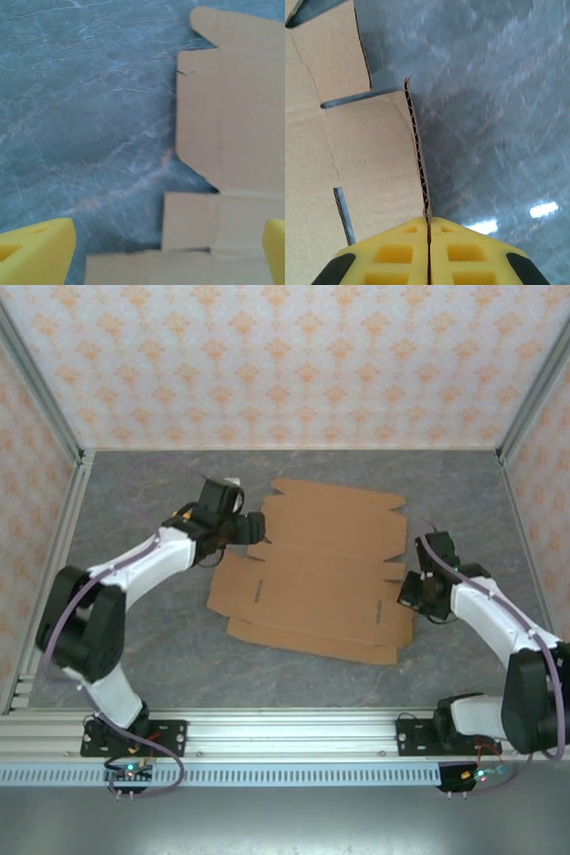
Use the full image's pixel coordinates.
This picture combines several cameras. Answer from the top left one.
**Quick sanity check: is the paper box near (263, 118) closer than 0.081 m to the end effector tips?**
Nope

